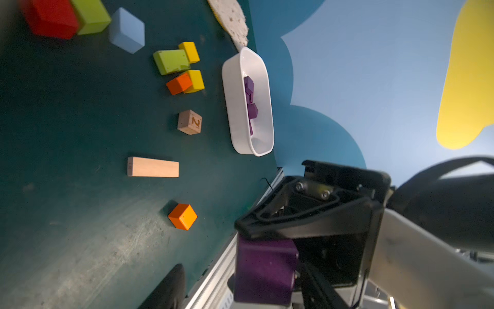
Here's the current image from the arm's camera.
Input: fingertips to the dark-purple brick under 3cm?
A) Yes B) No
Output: A
